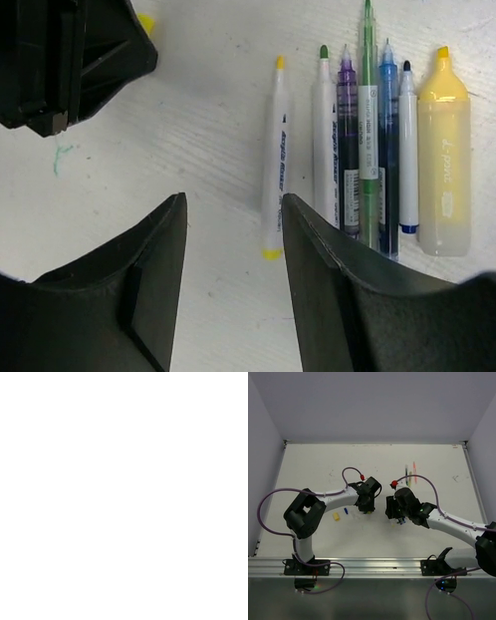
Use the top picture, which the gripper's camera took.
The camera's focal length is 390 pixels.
The side offset from the fingertips to the stubby yellow highlighter at (443,163) works out to 0.104 m to the right.
Moving straight along its axis, the tool tip reaches the level of the stubby yellow highlighter at (443,163) after 0.032 m.
